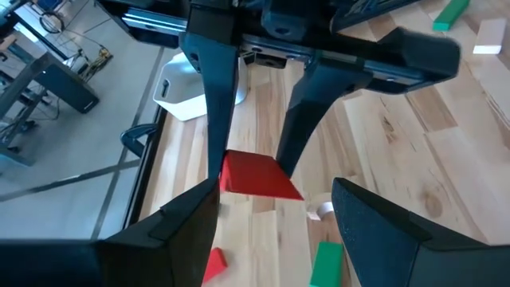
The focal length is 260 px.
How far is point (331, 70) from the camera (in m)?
0.117
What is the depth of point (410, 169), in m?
0.339
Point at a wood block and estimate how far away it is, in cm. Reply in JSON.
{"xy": [491, 32], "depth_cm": 39.1}
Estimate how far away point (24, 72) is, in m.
2.867
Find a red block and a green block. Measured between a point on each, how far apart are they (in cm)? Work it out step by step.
Red block: pixel (217, 263), depth ≈ 36.4 cm
Green block: pixel (327, 273), depth ≈ 29.7 cm
Difference across the image ≈ 13.9 cm
Depth difference = 36.4 − 29.7 = 6.7 cm
Distance = √(difference across the image² + depth difference²) = √(13.9² + 6.7²) = 15.4 cm
